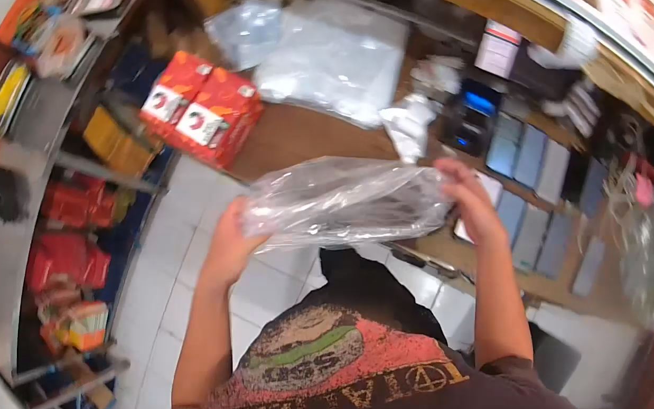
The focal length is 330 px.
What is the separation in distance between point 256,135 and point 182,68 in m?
0.240

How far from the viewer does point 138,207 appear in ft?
4.865

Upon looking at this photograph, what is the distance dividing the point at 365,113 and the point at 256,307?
0.940m

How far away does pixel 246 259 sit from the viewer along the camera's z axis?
0.445 meters

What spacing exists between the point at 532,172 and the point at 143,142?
152.4cm

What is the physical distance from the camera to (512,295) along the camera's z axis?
16.39 inches

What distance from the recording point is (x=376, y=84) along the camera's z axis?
721 millimetres

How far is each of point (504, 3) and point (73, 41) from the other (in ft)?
3.628

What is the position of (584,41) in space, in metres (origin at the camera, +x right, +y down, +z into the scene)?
(0.388, -0.233, 0.327)

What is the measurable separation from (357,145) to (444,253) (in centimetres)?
32.1

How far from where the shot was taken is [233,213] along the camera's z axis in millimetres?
440

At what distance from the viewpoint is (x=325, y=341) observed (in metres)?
0.326

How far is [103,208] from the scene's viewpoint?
1.368 m

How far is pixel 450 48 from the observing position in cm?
71.7

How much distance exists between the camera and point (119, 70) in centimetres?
128.9

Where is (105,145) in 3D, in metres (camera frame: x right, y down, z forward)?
(-1.051, -0.249, 1.261)

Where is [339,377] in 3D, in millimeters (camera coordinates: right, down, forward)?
(10, 155, 262)

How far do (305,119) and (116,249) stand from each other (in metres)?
1.371
